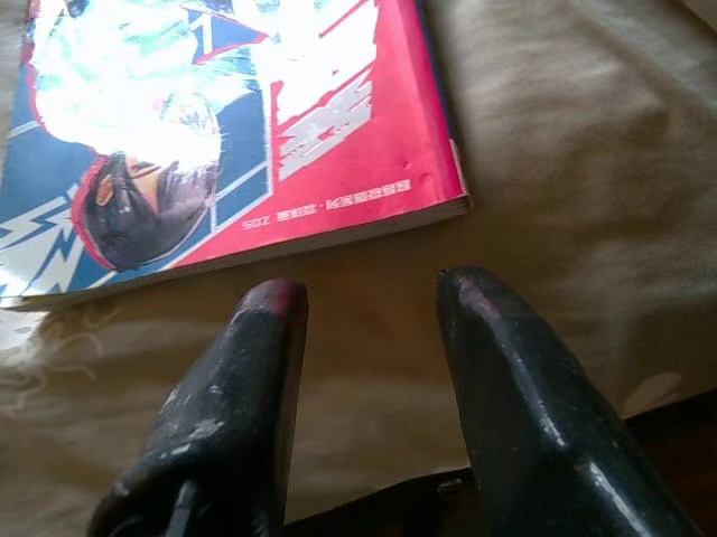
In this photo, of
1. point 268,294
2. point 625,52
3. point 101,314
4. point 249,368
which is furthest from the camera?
point 101,314

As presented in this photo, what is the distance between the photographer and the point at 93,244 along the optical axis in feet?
0.475

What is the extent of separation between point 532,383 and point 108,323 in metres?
0.129

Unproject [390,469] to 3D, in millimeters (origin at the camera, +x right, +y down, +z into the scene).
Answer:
(11, 63, 138)

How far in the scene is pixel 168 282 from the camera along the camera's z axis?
0.141 metres

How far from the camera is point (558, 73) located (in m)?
0.125

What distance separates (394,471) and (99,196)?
0.131m

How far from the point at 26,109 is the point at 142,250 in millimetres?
88

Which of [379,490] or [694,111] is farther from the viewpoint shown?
[379,490]

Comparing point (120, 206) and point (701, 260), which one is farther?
point (120, 206)

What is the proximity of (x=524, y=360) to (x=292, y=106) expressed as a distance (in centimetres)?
10.7

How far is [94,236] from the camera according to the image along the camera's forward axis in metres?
0.146

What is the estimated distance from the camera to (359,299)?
4.88 inches

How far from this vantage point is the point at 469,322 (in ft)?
0.286

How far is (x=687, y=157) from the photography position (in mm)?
115

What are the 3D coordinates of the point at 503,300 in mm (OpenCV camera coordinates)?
(29, 7, 87)

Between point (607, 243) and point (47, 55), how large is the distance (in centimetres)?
21.1

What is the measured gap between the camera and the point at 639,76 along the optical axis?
119mm

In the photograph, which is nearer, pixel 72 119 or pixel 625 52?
pixel 625 52

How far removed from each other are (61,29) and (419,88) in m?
0.151

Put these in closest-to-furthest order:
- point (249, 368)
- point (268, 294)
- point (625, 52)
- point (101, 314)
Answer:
point (249, 368) → point (268, 294) → point (625, 52) → point (101, 314)

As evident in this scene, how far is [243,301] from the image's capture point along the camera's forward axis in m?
0.101

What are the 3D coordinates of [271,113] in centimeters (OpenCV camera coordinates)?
(-2.6, -4.7, 14.1)
